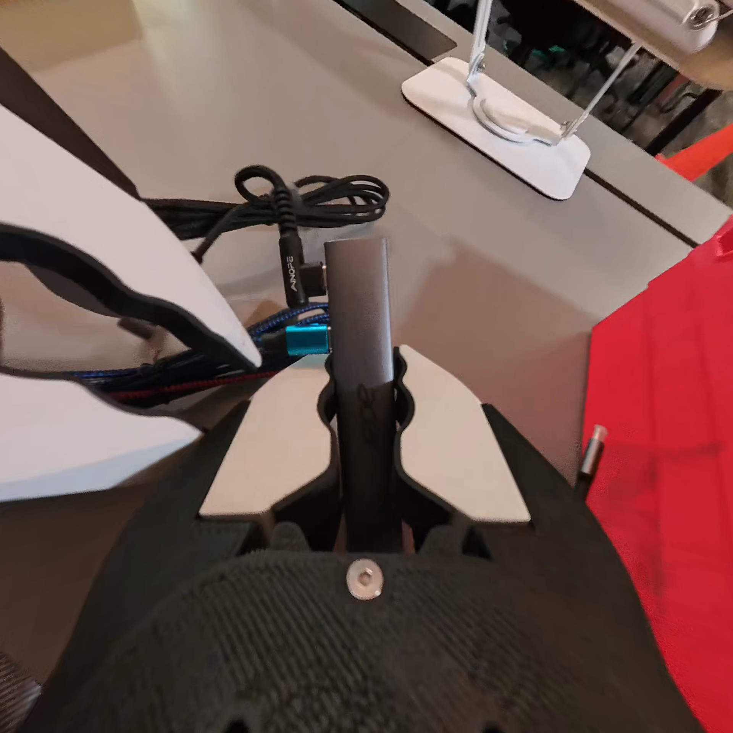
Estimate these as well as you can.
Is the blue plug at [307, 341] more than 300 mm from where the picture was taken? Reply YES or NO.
NO.
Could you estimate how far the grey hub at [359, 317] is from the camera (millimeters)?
Approximately 106 mm.
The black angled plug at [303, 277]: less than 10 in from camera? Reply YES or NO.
YES.
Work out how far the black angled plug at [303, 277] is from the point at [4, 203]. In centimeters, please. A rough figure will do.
Approximately 7 cm.
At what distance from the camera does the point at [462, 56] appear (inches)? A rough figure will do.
Approximately 17 in.
